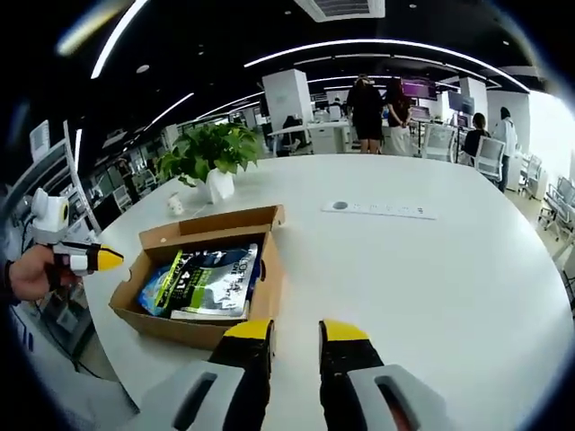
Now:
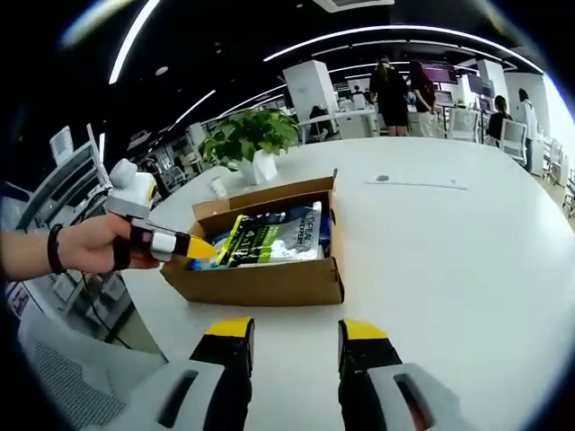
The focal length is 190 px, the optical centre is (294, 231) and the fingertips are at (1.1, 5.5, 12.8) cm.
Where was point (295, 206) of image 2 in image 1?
[231, 248]
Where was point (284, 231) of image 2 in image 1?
[216, 276]
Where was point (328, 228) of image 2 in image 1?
[255, 282]
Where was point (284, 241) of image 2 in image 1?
[213, 291]
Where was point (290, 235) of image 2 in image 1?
[221, 282]
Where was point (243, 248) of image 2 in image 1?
[178, 290]
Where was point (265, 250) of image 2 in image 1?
[196, 298]
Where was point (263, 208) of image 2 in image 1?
[202, 246]
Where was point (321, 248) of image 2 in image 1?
[247, 303]
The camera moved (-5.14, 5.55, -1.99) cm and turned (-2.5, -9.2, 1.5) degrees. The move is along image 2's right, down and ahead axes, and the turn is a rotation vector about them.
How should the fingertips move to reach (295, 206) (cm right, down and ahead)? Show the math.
Same point in image 1: (231, 248)
Lens distortion: small
With the camera's turn undone = (231, 248) rotated by (2.5, 9.2, -1.5) degrees = (264, 240)
Disparity in y = 240 - 206 = 34 px
Pixels from centre = 240 - 231 = 9 px
Depth = (focal length * move down - pixels from centre * move ahead) / disparity = (190 * 5.55 - 9 * (-1.99)) / 34 = (1054.5 - (-17.91)) / 34 = 1072.41 / 34 = 31.5 cm
Right of the camera ~ 0.0 cm
Down from the camera ~ -4.1 cm
Offset = (right, down, depth) - fingertips = (0.0, -4.1, 31.5) - (1.1, 5.5, 12.8) = (-1.1, -9.6, 18.7) cm
Would closing now pinch that exact spot? no
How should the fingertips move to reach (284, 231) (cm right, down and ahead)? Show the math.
Same point in image 1: (216, 276)
Lens distortion: too large to triangulate
Estimated depth ~ 27.8 cm
Right of the camera ~ -1.6 cm
Down from the camera ~ -0.1 cm
Offset = (right, down, depth) - fingertips = (-1.6, -0.1, 27.8) - (1.1, 5.5, 12.8) = (-2.7, -5.6, 15.0) cm
Would closing now pinch that exact spot? no
